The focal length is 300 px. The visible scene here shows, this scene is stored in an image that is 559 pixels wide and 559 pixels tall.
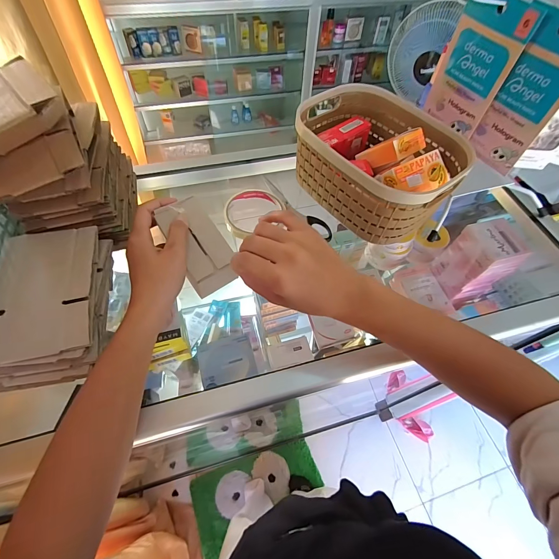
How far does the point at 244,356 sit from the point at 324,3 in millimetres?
1685

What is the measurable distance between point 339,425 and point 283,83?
1728mm

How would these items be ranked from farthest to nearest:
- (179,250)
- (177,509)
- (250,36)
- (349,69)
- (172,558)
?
(349,69) > (250,36) > (177,509) > (172,558) > (179,250)

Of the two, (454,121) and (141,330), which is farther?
(454,121)

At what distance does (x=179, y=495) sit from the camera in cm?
108.5

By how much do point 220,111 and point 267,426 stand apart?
63.35 inches

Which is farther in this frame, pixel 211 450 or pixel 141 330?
pixel 211 450

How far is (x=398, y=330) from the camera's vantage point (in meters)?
0.28

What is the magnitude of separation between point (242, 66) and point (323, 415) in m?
1.72

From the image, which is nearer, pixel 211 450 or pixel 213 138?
pixel 211 450

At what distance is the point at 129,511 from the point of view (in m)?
0.87

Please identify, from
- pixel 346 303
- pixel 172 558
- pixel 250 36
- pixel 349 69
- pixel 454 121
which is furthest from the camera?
pixel 349 69

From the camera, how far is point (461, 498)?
1136 millimetres

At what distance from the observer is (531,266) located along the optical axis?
22.40 inches

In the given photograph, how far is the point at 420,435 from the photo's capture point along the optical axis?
47.09 inches

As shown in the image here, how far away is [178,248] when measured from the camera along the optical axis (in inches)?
12.10

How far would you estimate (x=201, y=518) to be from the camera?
1048mm

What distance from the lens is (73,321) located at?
29.1cm

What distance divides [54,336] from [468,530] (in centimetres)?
150.8

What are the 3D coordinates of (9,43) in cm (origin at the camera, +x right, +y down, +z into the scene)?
(-55.1, -48.3, 61.9)

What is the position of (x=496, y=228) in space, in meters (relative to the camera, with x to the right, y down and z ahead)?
(0.358, -0.084, 0.499)

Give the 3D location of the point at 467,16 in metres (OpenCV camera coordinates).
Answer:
(0.194, -0.272, 0.313)

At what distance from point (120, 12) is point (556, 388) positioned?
7.236ft
